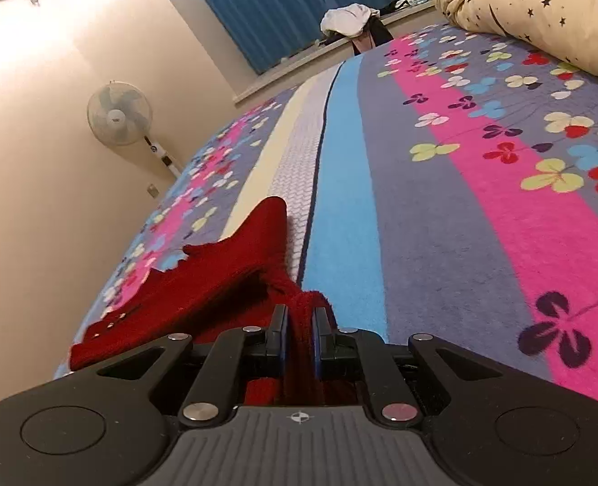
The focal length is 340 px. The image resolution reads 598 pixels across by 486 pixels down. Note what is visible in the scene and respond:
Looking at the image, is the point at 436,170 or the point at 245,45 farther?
the point at 245,45

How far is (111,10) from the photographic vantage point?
1613 millimetres

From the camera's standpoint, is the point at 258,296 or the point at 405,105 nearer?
the point at 258,296

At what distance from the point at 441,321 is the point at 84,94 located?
2422 mm

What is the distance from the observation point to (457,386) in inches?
2.47

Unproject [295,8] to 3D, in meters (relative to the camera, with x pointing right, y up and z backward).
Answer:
(-0.028, 1.747, -2.087)

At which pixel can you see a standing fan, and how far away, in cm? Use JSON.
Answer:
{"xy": [120, 114], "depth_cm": 173.4}

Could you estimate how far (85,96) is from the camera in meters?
1.79

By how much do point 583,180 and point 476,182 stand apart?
135 mm

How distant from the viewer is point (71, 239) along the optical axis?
4.918 feet

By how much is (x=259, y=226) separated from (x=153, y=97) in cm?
203.5

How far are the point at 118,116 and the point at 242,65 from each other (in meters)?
1.06

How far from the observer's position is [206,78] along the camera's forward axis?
1.92 m

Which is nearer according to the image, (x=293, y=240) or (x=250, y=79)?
(x=293, y=240)

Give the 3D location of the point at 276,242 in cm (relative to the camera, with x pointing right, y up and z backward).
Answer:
(-2.8, 0.1, -41.6)

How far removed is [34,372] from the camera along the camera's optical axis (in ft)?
3.54

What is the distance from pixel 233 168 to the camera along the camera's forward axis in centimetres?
93.3

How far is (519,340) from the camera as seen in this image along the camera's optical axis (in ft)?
0.66
